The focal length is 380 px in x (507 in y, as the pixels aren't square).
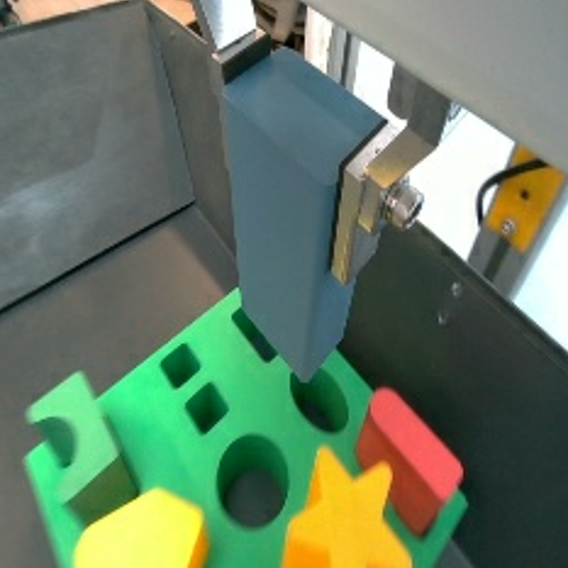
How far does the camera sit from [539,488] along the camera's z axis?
0.256 meters

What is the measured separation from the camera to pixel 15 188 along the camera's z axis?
40.5cm

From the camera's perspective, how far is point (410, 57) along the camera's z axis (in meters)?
0.076

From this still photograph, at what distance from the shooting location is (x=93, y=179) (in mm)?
444

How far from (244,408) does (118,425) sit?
0.320 feet

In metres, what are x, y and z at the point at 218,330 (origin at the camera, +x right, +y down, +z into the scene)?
(-0.059, 0.031, 0.342)

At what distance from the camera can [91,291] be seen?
41.9 centimetres

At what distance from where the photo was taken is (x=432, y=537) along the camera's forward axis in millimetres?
263

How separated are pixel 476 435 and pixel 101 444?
259mm

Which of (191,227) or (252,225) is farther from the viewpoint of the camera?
(191,227)

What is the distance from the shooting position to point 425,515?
0.244 metres

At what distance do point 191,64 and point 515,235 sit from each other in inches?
14.48

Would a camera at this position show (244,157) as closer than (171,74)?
Yes

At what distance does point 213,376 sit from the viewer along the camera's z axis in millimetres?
317

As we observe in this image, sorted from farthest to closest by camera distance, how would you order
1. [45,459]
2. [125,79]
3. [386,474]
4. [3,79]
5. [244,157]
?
[125,79]
[3,79]
[45,459]
[386,474]
[244,157]

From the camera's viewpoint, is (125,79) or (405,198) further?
(125,79)

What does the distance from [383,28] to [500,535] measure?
303 mm

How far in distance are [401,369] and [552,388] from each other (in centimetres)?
10.7

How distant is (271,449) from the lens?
29.9cm

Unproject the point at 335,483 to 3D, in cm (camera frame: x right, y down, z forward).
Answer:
(2.4, 7.0, 17.8)

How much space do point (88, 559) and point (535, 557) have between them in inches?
11.27

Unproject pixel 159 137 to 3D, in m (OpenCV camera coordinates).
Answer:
(-0.160, -0.142, 0.485)

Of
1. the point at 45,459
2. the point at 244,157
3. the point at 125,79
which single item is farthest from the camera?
the point at 125,79
